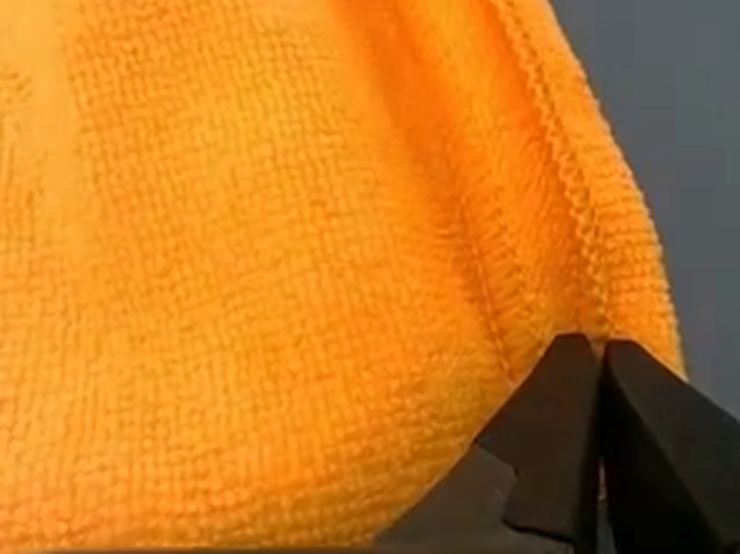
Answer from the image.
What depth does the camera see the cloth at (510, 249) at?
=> 11.0 cm
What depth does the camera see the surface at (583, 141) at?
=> 10.8 cm
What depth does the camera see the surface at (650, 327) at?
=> 9.9 cm
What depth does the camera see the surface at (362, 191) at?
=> 11.7 cm
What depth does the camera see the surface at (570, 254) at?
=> 10.6 cm
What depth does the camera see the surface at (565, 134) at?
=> 10.8 cm
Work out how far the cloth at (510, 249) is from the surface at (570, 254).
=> 0.9 cm
